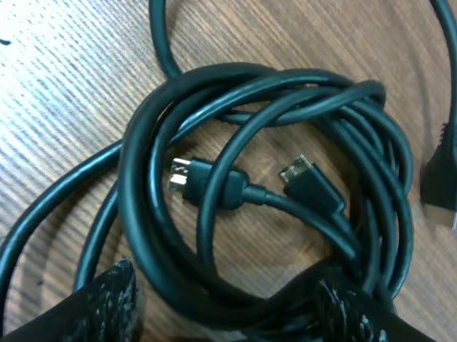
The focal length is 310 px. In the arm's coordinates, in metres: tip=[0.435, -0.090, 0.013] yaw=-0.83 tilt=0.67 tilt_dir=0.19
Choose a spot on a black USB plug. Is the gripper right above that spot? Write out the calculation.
Black USB plug: pixel (310, 189)
Where the gripper would land: (221, 277)
Offset right in the image: about 0.039 m
Offset up in the image: about 0.029 m
Image right, in the arm's axes = (cos(yaw), sin(yaw)) = (cos(-0.83), sin(-0.83)) = (0.675, -0.738)
Image up, in the arm's axes = (-sin(yaw), cos(yaw)) = (0.738, 0.675)
Move = offset right * image right + offset up * image up = 0.039 * (0.675, -0.738) + 0.029 * (0.738, 0.675) = (0.048, -0.009) m
New position = tip + move = (0.435, -0.090) + (0.048, -0.009) = (0.483, -0.099) m
Distance to move = sqrt(0.048^2 + (-0.009)^2) = 0.049 m
Lined up (within 0.02 m)? 0.049 >= 0.02, so no
